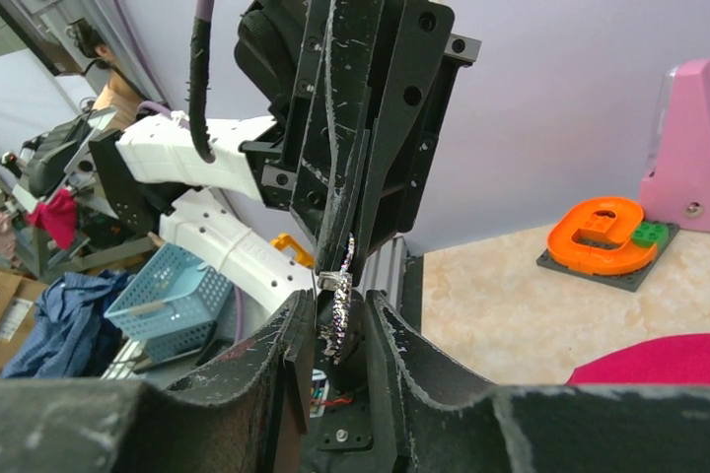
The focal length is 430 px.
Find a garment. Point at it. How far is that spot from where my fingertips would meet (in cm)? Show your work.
Where the fingertips would meet: pixel (337, 298), depth ≈ 14.9 cm
Garment: pixel (54, 216), depth ≈ 236.8 cm
Forward = object depth - fingertip depth = 236.8 - 14.9 = 221.9 cm
Right of the fingertips ≈ -164.8 cm
Down from the fingertips ≈ -15.0 cm
Total distance = √(forward² + right² + down²) = √(221.9² + (-164.8)² + (-15.0)²) = 276.8 cm
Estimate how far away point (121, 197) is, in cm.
45.7
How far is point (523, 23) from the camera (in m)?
0.561
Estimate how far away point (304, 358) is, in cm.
12.1
